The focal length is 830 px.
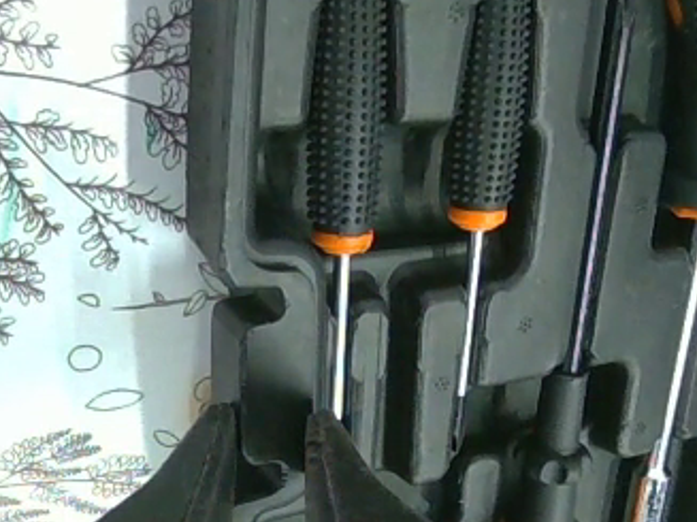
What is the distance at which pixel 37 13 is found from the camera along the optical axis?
13.8 cm

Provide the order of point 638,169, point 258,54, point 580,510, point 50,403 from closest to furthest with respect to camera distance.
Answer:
point 258,54
point 50,403
point 638,169
point 580,510

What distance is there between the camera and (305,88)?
5.32 inches

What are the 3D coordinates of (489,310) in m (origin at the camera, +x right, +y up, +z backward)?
(0.028, -0.010, -0.167)

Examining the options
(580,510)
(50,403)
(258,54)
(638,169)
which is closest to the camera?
(258,54)

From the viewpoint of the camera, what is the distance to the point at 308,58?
0.13m

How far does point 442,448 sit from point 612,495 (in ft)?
0.21

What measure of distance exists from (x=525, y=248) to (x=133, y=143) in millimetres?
79

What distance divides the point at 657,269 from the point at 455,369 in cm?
5.6

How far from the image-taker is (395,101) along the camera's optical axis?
14.6 cm

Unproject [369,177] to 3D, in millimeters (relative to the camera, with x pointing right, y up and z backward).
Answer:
(3, 14, -144)

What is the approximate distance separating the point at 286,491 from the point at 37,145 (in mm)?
76

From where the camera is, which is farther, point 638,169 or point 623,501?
point 623,501

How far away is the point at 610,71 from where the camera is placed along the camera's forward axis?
0.559ft

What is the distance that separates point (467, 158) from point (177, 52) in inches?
2.21

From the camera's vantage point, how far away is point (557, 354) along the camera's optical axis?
181mm

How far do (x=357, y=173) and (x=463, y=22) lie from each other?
32 millimetres

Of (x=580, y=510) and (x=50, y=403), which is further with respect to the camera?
(x=580, y=510)

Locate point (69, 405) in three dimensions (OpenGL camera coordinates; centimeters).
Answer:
(-5.5, -2.8, -15.7)

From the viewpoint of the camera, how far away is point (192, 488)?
0.10 meters

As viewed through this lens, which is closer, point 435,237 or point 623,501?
point 435,237

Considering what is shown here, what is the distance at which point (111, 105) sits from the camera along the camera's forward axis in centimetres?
14.7

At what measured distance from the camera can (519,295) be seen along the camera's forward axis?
17.1cm
